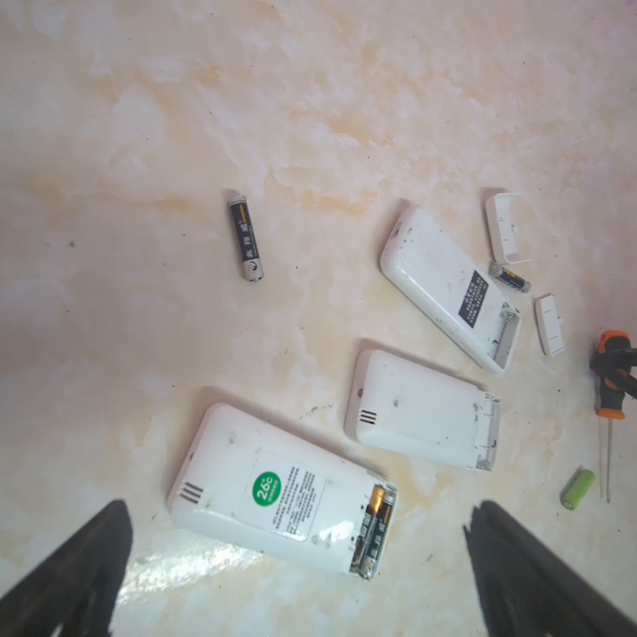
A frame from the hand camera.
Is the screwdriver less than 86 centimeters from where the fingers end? Yes
